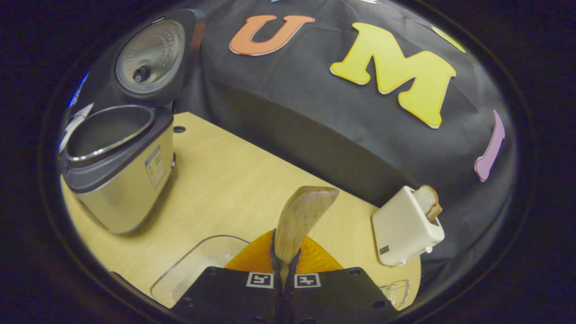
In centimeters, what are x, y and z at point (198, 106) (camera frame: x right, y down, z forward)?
(-45.0, -32.2, 63.0)

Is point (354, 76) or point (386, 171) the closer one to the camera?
point (354, 76)

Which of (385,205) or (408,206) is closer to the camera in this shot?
(408,206)

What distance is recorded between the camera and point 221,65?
474mm

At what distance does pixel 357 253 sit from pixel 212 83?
0.85 meters

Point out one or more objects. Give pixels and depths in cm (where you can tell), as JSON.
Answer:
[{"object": "clear rice container", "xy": [196, 268]}, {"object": "wooden spoon", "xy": [300, 219], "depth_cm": 9.2}, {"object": "rice cooker", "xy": [117, 177]}]

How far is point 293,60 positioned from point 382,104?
0.31 metres

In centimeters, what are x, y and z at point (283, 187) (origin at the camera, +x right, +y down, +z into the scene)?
(-1.2, 7.8, 41.3)

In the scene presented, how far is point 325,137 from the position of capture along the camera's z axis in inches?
17.74

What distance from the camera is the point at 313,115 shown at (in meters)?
0.44

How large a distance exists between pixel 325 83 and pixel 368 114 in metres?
0.16

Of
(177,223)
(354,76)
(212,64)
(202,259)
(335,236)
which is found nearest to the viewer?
(202,259)

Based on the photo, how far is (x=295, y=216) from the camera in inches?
3.61

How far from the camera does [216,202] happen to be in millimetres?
283

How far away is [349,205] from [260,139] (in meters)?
0.40

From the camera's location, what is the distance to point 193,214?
23.1 centimetres

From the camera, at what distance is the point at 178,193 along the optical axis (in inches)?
9.94

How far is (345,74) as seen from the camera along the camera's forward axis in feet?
1.15
